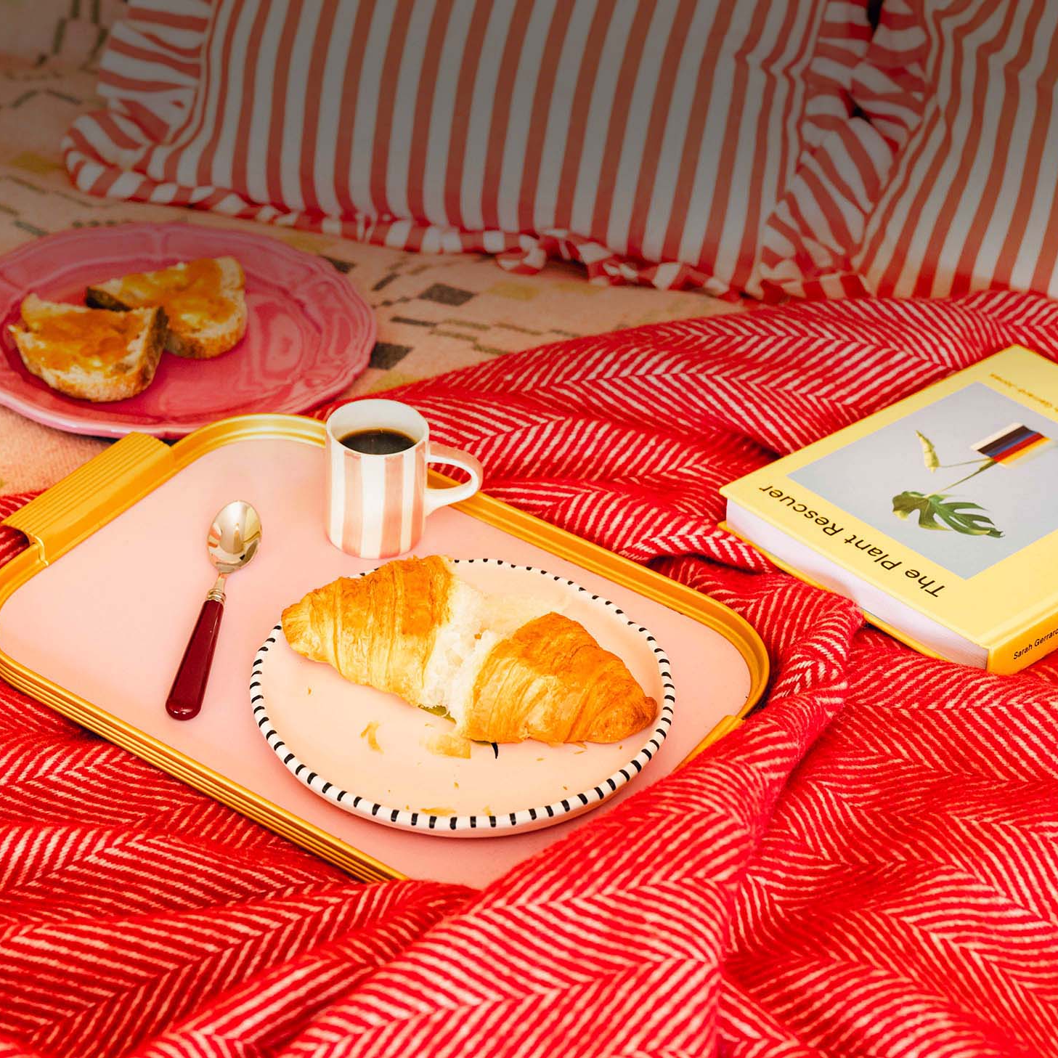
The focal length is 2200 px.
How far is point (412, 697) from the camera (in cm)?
97.8
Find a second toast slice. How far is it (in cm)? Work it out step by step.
Position in the image: (186, 303)
Endpoints: (89, 287), (248, 314)
Apparent size = √((248 - 89)² + (314 - 287)²) = 161 px
Real size ≈ 9.6 cm
Depth = focal length × real size / apparent size = 2200 × 9.6 / 161 = 131.2 cm
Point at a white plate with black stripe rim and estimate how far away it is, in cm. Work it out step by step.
Position in the image: (405, 736)
Endpoints: (269, 746), (672, 711)
Apparent size = √((672 - 269)² + (746 - 711)²) = 405 px
Real size ≈ 17.7 cm
Depth = focal length × real size / apparent size = 2200 × 17.7 / 405 = 96.1 cm
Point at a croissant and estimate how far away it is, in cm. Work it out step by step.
Position in the image: (468, 654)
Endpoints: (294, 603), (653, 714)
Apparent size = √((653 - 294)² + (714 - 603)²) = 376 px
Real size ≈ 16.6 cm
Depth = focal length × real size / apparent size = 2200 × 16.6 / 376 = 97.1 cm
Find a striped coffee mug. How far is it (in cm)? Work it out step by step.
Position in the image: (385, 478)
Endpoints: (377, 557), (392, 400)
Apparent size = √((392 - 377)² + (557 - 400)²) = 158 px
Real size ≈ 7.7 cm
Depth = focal length × real size / apparent size = 2200 × 7.7 / 158 = 107.2 cm
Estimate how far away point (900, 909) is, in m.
0.89
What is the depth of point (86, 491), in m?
1.11
